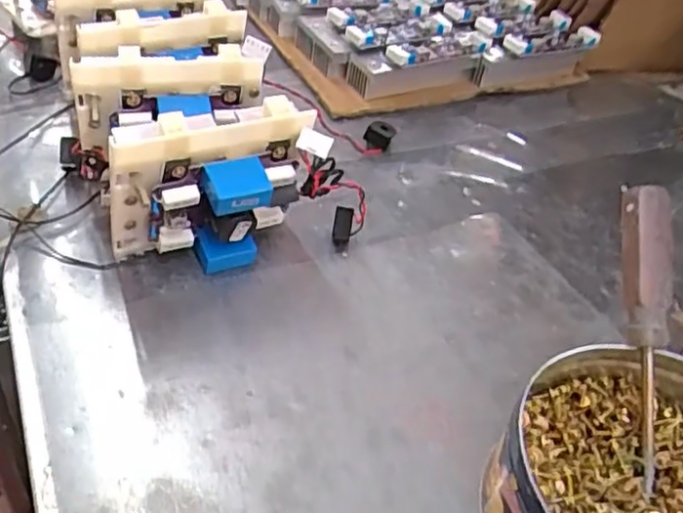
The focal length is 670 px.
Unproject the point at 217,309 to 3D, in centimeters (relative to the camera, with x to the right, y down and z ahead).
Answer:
(-8.2, 3.5, 43.4)

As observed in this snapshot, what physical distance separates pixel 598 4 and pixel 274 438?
0.547m

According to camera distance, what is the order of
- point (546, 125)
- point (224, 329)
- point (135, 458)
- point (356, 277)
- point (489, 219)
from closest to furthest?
point (135, 458) < point (224, 329) < point (356, 277) < point (489, 219) < point (546, 125)

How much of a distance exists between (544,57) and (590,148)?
0.104 m

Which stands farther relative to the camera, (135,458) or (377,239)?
(377,239)

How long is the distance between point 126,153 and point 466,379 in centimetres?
24.2

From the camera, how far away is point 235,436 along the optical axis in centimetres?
36.0

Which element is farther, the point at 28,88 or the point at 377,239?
the point at 28,88

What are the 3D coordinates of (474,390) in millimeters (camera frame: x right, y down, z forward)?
(79, 80, 409)

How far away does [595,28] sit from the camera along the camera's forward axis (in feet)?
2.266

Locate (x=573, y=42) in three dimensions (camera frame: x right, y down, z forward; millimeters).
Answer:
(222, -206, 667)

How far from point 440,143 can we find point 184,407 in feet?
1.157

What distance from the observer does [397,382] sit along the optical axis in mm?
406

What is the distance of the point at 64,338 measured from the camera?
1.296 ft

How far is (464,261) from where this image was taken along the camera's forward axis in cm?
49.6

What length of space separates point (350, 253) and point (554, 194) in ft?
0.609

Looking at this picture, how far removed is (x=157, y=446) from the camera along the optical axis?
351 mm

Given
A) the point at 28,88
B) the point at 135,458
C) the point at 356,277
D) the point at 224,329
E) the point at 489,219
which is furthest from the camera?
the point at 28,88

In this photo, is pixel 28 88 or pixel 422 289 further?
pixel 28 88

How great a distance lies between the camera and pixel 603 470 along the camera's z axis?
35.1 centimetres

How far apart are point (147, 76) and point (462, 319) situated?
268 millimetres

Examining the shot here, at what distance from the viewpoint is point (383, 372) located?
0.411 metres

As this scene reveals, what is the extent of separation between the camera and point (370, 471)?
13.83 inches
